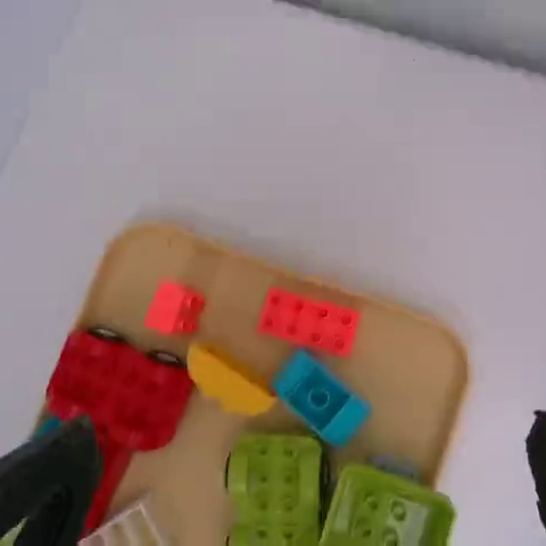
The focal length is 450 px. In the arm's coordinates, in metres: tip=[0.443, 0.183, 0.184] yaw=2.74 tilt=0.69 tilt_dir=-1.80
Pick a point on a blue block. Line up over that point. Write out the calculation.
Blue block: pixel (322, 398)
Going straight down, the gripper lands at: (359, 398)
Offset right in the picture ≈ -0.024 m
Offset up in the picture ≈ 0.000 m
Picture right, in the arm's axes = (cos(yaw), sin(yaw)) = (cos(2.74), sin(2.74)) = (-0.920, 0.391)
Picture up, in the arm's axes = (-sin(yaw), cos(yaw)) = (-0.391, -0.920)
Move = offset right × picture right + offset up × picture up = -0.024 × (-0.920, 0.391) + 0.000 × (-0.391, -0.920) = (0.022, -0.009) m
Target = tip + move = (0.443, 0.183) + (0.022, -0.009) = (0.465, 0.174) m
Length of the move = √(0.022² + (-0.009)²) = 0.024 m
Lined up before the move (within 0.02 m)? 0.024 ≥ 0.02, so no
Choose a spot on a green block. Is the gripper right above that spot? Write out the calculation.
Green block: pixel (388, 512)
Going straight down, the gripper lands at: (359, 398)
Offset right in the picture ≈ 0.015 m
Offset up in the picture ≈ -0.063 m
Picture right, in the arm's axes = (cos(yaw), sin(yaw)) = (cos(2.74), sin(2.74)) = (-0.920, 0.391)
Picture up, in the arm's axes = (-sin(yaw), cos(yaw)) = (-0.391, -0.920)
Move = offset right × picture right + offset up × picture up = 0.015 × (-0.920, 0.391) + (-0.063) × (-0.391, -0.920) = (0.011, 0.064) m
Target = tip + move = (0.443, 0.183) + (0.011, 0.064) = (0.454, 0.247) m
Length of the move = √(0.011² + 0.064²) = 0.065 m
Lined up (within 0.02 m)? 0.065 ≥ 0.02, so no
